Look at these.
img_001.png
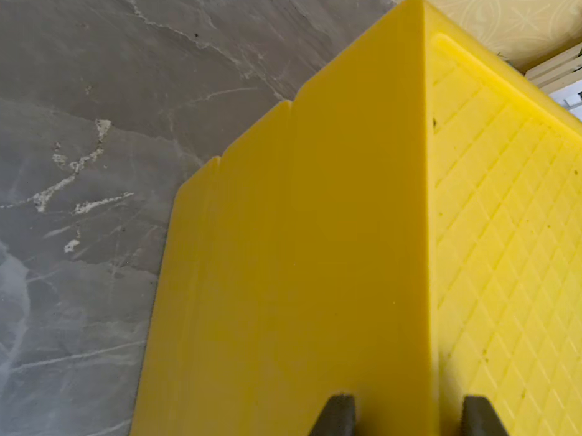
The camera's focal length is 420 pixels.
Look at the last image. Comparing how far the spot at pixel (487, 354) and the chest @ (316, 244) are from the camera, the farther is the chest @ (316, 244).
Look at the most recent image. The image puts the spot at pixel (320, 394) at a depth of 10.6 cm.
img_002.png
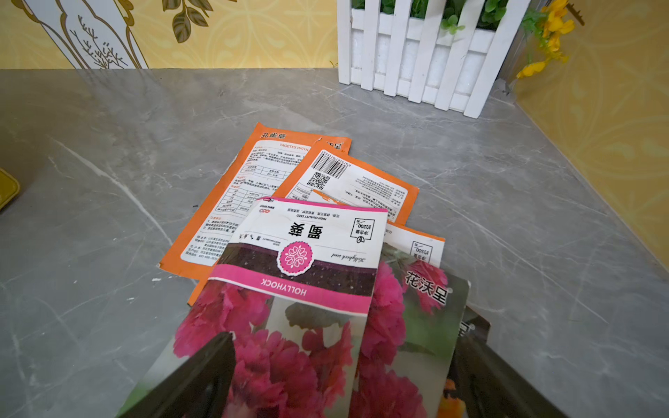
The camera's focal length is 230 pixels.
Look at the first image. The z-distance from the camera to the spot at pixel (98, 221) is 27.5 cm.
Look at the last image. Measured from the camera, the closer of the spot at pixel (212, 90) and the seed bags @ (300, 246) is the seed bags @ (300, 246).
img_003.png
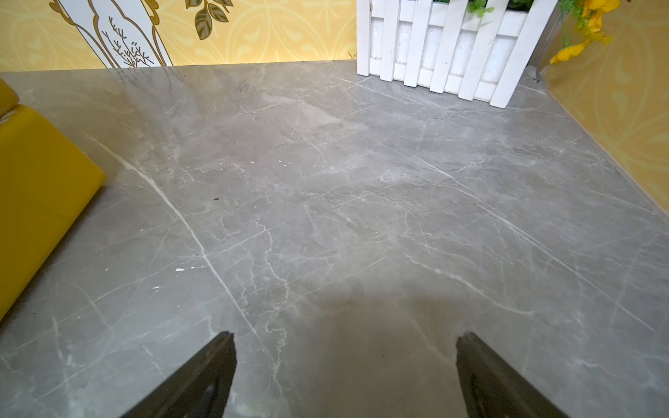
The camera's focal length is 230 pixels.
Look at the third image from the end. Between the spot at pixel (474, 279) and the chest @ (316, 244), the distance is 4.5 cm.
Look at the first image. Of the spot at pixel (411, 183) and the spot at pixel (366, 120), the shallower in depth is the spot at pixel (411, 183).
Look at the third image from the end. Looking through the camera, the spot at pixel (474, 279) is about 9.9 cm away.
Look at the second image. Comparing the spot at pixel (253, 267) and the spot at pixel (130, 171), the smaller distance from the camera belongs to the spot at pixel (253, 267).
